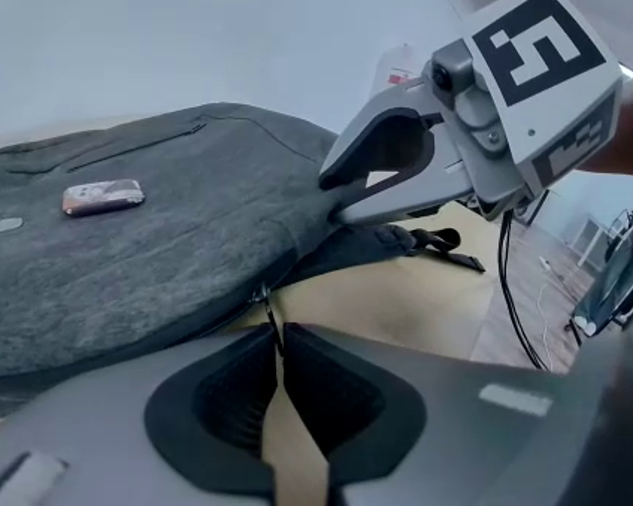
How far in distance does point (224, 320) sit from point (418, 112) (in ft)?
0.617

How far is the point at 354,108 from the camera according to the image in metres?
1.223

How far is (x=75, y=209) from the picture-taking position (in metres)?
0.117

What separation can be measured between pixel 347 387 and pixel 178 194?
189mm

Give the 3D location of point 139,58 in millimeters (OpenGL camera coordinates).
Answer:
(-558, 626, -427)

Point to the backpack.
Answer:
(93, 261)

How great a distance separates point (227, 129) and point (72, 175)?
195mm

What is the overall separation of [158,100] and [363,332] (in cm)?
91.9

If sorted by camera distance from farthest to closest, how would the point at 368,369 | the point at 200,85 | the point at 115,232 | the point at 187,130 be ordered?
the point at 200,85 → the point at 187,130 → the point at 115,232 → the point at 368,369

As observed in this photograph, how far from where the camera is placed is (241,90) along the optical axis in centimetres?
74.1

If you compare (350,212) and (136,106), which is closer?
(350,212)

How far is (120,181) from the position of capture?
0.154 meters

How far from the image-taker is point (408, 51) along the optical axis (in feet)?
3.264

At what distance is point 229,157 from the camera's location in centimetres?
21.6

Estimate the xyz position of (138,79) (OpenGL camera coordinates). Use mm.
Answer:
(-580, 571, -469)

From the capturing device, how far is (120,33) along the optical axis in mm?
330

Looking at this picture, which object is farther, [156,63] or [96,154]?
[156,63]

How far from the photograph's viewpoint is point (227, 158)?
214 millimetres
